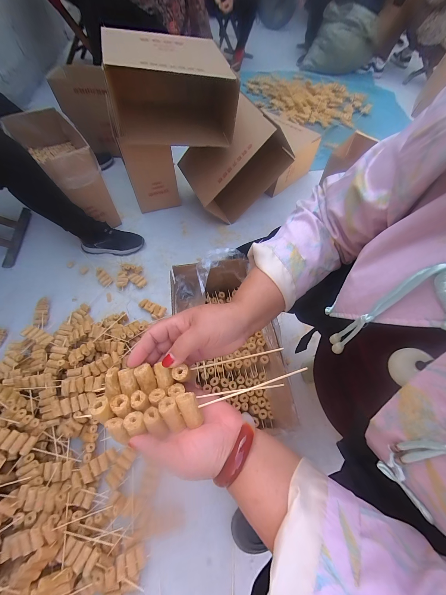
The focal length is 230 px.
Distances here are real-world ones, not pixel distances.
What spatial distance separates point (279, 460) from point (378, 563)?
0.089 meters

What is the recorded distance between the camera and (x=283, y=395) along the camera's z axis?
1.632ft

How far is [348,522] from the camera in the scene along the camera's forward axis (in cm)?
18.5

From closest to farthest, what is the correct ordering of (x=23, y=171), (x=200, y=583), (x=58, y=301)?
(x=200, y=583) → (x=23, y=171) → (x=58, y=301)

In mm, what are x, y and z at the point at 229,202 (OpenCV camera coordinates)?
(27, -400, 951)

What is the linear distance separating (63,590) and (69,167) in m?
1.058

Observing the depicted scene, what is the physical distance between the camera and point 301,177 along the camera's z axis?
1.230m

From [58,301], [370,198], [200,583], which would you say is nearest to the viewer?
[370,198]

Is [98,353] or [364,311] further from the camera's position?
[98,353]

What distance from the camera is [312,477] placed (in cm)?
21.0

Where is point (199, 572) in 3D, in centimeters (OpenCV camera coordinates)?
(-5.4, 62.0, 51.1)

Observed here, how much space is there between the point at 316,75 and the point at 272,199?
168.9 centimetres

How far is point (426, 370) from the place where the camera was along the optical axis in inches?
6.84

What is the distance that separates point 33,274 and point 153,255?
1.558ft

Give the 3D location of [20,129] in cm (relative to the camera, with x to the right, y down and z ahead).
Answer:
(-79.0, -65.6, 88.2)

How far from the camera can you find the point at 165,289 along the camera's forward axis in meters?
0.880

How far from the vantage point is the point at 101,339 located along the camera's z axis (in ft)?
2.214

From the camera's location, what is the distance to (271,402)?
1.621ft

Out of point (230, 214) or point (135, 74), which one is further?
point (230, 214)

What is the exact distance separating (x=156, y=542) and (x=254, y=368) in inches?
17.77

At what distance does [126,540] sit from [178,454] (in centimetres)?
52.2

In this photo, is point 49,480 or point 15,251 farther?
point 15,251

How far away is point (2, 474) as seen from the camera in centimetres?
50.7
